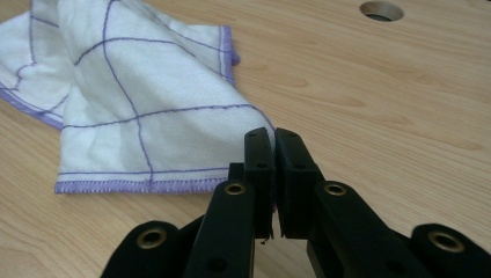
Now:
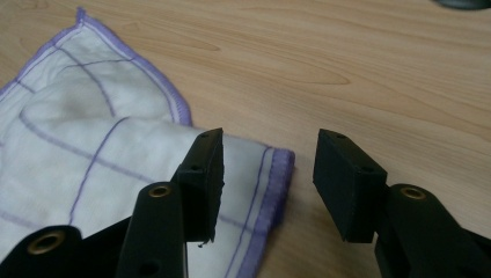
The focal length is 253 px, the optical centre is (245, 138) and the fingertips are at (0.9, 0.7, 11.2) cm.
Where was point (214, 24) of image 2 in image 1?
[231, 7]
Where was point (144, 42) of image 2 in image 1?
[179, 10]
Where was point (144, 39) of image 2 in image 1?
[179, 8]
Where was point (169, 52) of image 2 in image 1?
[199, 17]
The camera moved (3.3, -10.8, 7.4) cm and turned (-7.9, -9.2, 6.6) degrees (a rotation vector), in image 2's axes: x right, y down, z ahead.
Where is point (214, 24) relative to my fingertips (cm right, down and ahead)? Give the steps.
Same point in image 1: (231, 7)
Lens distortion: small
Corrected for the turn = (231, 7) rotated by (7.9, 9.2, -6.6) degrees = (254, -40)
Parallax in y = -40 − 24 = -64 px
Pixels from centre = -40 − 138 = -178 px
Depth = (focal length × move down − pixels from centre × move ahead) / parallax = (253 × (-10.8) − (-178) × 7.4) / (-64) = (-2732.4 − (-1317.2)) / (-64) = -1415.2 / (-64) = 22.1 cm
Right of the camera = (x − centre x) × depth / focal length = (214 − 245) × 22.1 / 253 = -2.7 cm
Down from the camera = (y − centre y) × depth / focal length = (24 − 138) × 22.1 / 253 = -10.0 cm
From the fingertips = (right, down, depth) − fingertips = (-2.7, -10.0, 22.1) − (0.9, 0.7, 11.2) = (-3.6, -10.7, 10.9) cm
Between the fingers? no
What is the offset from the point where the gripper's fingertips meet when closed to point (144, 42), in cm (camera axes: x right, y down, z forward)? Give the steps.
Same point in image 1: (179, 10)
Lens distortion: small
Corrected for the turn = (179, 10) rotated by (7.9, 9.2, -6.6) degrees = (201, -25)
Parallax in y = -25 − 42 = -67 px
Pixels from centre = -25 − 138 = -163 px
Depth = (focal length × move down − pixels from centre × move ahead) / parallax = (253 × (-10.8) − (-163) × 7.4) / (-67) = (-2732.4 − (-1206.2)) / (-67) = -1526.2 / (-67) = 22.8 cm
Right of the camera = (x − centre x) × depth / focal length = (144 − 245) × 22.8 / 253 = -9.1 cm
Down from the camera = (y − centre y) × depth / focal length = (42 − 138) × 22.8 / 253 = -8.7 cm
From the fingertips = (right, down, depth) − fingertips = (-9.1, -8.7, 22.8) − (0.9, 0.7, 11.2) = (-10.0, -9.4, 11.6) cm
Between the fingers? no
